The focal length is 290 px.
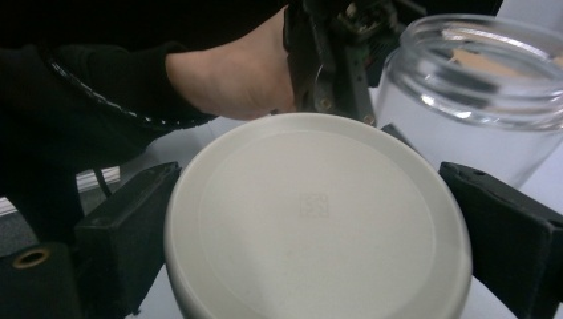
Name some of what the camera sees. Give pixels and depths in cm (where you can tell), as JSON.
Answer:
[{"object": "jar", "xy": [480, 87]}, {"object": "lid", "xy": [319, 214], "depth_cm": 7.4}]

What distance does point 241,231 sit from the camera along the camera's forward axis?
70mm

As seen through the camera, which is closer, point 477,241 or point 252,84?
point 477,241

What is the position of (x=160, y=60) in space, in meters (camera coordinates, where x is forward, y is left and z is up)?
(0.226, 0.095, 0.077)

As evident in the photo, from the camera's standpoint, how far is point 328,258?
0.066m

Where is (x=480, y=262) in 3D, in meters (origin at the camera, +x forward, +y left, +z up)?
(0.075, -0.052, -0.027)

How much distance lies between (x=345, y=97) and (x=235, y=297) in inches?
4.70

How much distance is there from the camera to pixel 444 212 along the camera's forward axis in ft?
0.245

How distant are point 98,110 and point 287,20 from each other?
18.2 centimetres

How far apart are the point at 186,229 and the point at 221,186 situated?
0.048 ft

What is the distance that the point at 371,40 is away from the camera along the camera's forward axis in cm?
14.8

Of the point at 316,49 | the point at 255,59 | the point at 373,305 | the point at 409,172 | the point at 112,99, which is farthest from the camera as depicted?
the point at 112,99

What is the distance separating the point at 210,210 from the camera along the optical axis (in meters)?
0.074

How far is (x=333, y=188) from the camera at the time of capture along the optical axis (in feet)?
0.262

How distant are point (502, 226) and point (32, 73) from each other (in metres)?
0.319

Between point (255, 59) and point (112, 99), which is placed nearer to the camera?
point (255, 59)

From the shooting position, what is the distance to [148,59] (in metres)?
0.229

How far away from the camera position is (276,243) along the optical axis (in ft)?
0.225
